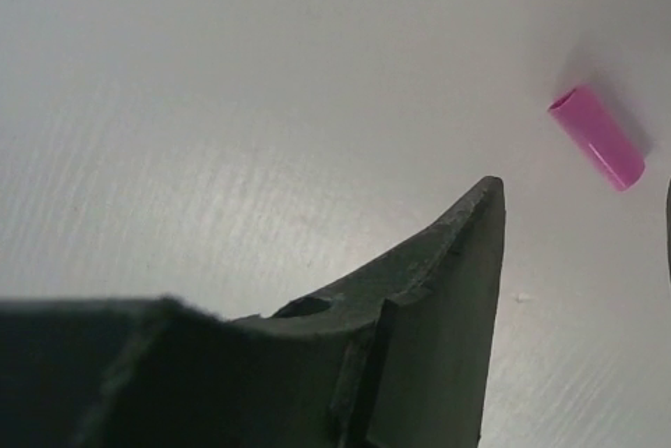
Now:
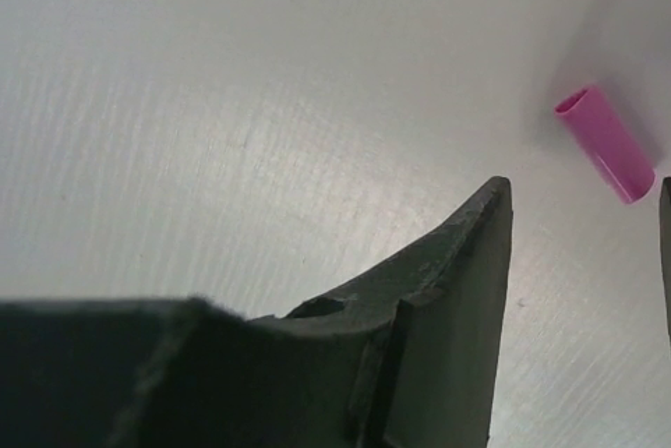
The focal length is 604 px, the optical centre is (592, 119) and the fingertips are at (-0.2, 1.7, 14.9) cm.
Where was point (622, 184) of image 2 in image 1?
[616, 173]
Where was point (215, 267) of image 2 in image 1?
[220, 273]
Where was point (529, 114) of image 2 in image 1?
[524, 112]
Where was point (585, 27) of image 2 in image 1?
[575, 30]
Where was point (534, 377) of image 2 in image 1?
[531, 374]
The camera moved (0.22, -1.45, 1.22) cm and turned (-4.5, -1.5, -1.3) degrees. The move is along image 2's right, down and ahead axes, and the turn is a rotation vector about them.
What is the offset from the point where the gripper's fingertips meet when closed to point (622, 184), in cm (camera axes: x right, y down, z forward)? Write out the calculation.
Same point in image 1: (616, 173)
Lens distortion: small
Corrected for the turn = (616, 173) rotated by (4.5, 1.5, 1.3) degrees = (631, 126)
Shift in y = 126 - 184 = -58 px
Pixels from centre = 126 - 119 = 7 px
Depth = (focal length * move down - pixels from centre * move ahead) / shift = (604 * (-1.45) - 7 * 1.22) / (-58) = (-875.8 - 8.54) / (-58) = -884.34 / (-58) = 15.2 cm
Right of the camera = (x - centre x) * depth / focal length = (622 - 592) * 15.2 / 604 = 0.8 cm
Down from the camera = (y - centre y) * depth / focal length = (184 - 119) * 15.2 / 604 = 1.6 cm
From the fingertips = (right, down, depth) - fingertips = (0.8, 1.6, 15.2) - (-0.2, 1.7, 14.9) = (1.0, -0.1, 0.3) cm
Would the fingertips close on that exact spot? yes
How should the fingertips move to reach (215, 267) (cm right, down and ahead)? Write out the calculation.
Same point in image 1: (220, 273)
Lens distortion: small
Corrected for the turn = (220, 273) rotated by (4.5, 1.5, 1.3) degrees = (244, 213)
Shift in y = 213 - 267 = -54 px
Pixels from centre = 213 - 119 = 94 px
Depth = (focal length * move down - pixels from centre * move ahead) / shift = (604 * (-1.45) - 94 * 1.22) / (-54) = (-875.8 - 114.68) / (-54) = -990.48 / (-54) = 18.3 cm
Right of the camera = (x - centre x) * depth / focal length = (215 - 592) * 18.3 / 604 = -11.4 cm
Down from the camera = (y - centre y) * depth / focal length = (267 - 119) * 18.3 / 604 = 4.5 cm
From the fingertips = (right, down, depth) - fingertips = (-11.4, 4.5, 18.3) - (-0.2, 1.7, 14.9) = (-11.2, 2.8, 3.4) cm
Would the fingertips close on that exact spot? no
